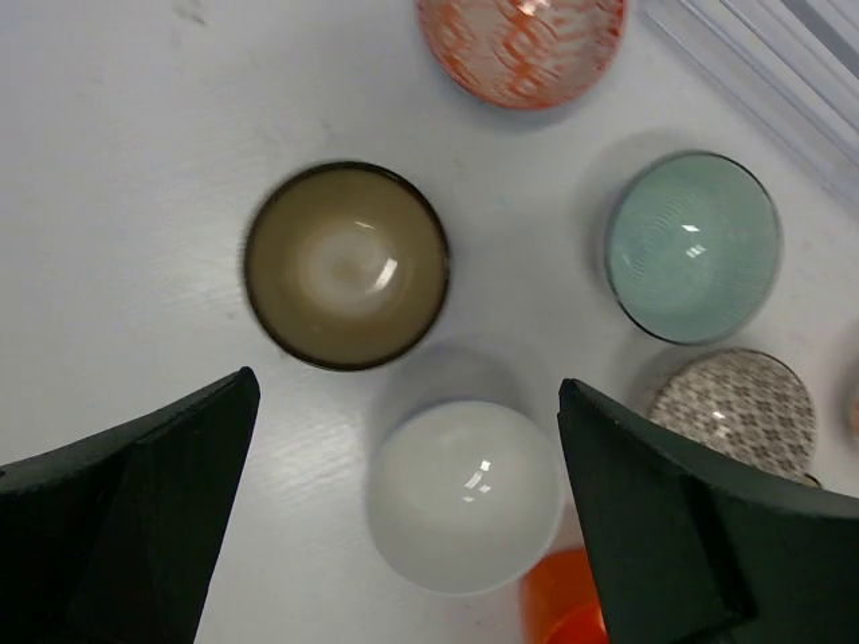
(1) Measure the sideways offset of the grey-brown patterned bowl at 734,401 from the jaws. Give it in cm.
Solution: 20.9 centimetres to the right
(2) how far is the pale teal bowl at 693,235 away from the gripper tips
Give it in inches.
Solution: about 11.0 inches
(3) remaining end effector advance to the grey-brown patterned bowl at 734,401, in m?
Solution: about 0.102 metres
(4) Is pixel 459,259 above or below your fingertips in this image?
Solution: above
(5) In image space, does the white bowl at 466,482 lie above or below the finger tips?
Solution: below
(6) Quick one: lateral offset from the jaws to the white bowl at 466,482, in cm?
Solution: 3.0 centimetres to the right
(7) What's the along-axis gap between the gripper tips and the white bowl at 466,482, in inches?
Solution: about 2.2 inches
